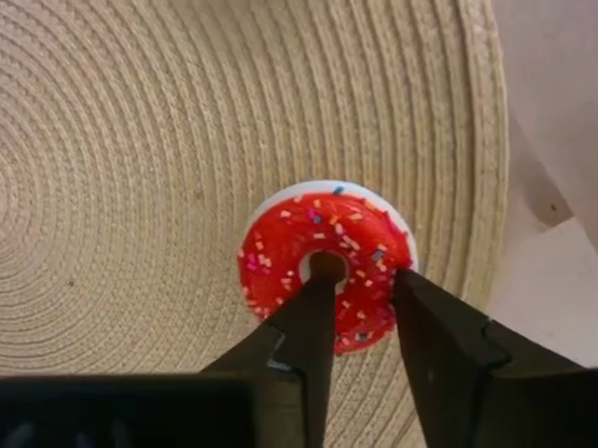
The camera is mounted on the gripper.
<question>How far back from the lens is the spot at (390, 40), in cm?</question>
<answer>10.4 cm.</answer>
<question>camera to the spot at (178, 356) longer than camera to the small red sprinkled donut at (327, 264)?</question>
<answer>Yes.</answer>
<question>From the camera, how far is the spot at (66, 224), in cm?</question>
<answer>14.7 cm.</answer>
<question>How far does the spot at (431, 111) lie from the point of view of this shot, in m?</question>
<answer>0.105 m.</answer>
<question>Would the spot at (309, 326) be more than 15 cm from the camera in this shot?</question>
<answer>No.</answer>
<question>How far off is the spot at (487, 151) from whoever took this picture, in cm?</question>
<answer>10.2 cm.</answer>
